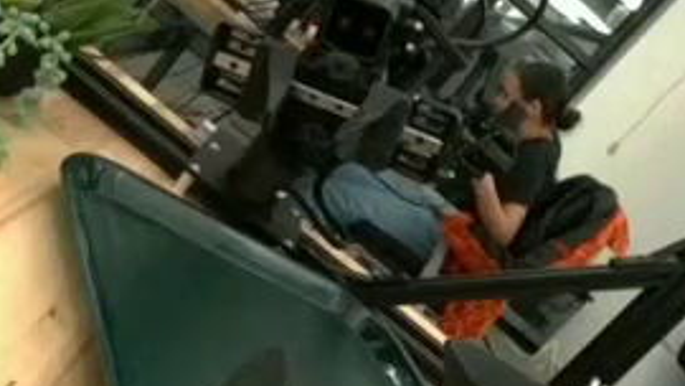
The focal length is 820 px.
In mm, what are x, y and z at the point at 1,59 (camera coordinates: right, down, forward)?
(-244, -95, 576)

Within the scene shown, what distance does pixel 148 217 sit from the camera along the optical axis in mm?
623

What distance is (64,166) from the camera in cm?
55.7

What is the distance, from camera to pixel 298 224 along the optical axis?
0.809m

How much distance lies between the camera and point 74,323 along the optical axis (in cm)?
44.2

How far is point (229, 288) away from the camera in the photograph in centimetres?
62.4

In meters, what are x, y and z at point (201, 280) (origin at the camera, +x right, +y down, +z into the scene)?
(-0.105, 0.065, 0.602)

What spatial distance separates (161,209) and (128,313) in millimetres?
160

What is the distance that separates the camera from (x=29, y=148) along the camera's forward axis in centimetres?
58.2

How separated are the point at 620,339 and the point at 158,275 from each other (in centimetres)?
48.2

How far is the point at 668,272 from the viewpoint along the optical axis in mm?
790

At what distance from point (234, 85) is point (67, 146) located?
146mm

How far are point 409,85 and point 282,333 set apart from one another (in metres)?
0.211

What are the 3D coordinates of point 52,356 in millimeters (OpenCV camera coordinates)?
(-148, 83, 404)

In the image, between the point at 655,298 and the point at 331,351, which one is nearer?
the point at 331,351

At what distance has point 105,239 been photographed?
0.539 meters

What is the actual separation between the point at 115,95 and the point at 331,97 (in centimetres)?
27.1

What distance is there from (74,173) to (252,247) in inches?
7.29

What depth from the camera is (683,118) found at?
515.4 cm
